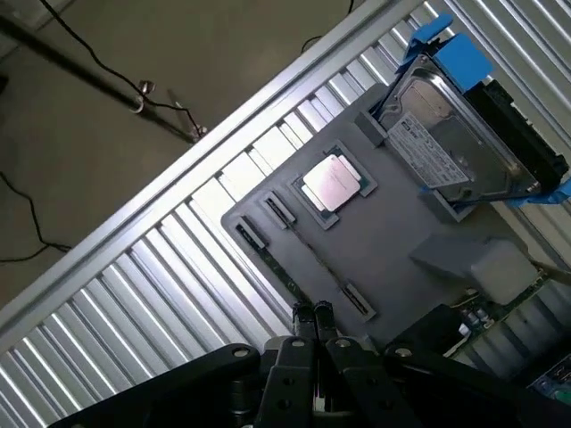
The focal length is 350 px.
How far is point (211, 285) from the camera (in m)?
0.347
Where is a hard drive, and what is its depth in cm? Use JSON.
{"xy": [451, 139], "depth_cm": 21.5}
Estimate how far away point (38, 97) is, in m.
1.260
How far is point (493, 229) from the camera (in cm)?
32.5
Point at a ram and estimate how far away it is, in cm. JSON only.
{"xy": [278, 270], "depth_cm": 32.3}
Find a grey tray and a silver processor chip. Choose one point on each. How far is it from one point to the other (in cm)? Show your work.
Grey tray: pixel (393, 223), depth ≈ 32.8 cm
Silver processor chip: pixel (334, 183), depth ≈ 31.9 cm
Difference across the image ≈ 6.7 cm
Depth difference = 32.8 − 31.9 = 0.9 cm
Straight-line distance = √(difference across the image² + depth difference²) = √(6.7² + 0.9²) = 6.8 cm
